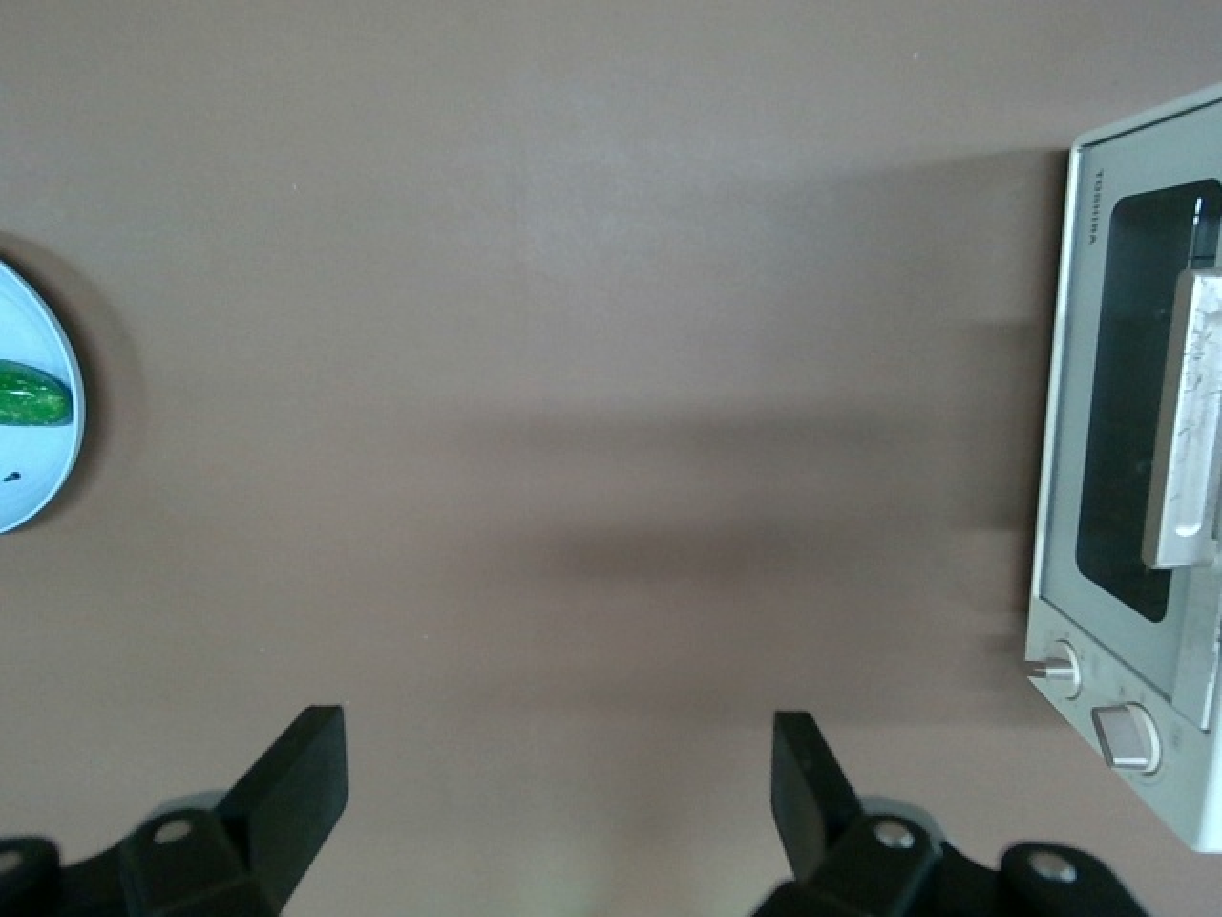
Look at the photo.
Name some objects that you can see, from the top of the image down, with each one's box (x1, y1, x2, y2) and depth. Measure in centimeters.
white toaster oven: [1025, 86, 1222, 852], 40.9 cm
light blue plate: [0, 262, 86, 533], 54.0 cm
green cucumber: [0, 359, 73, 426], 50.8 cm

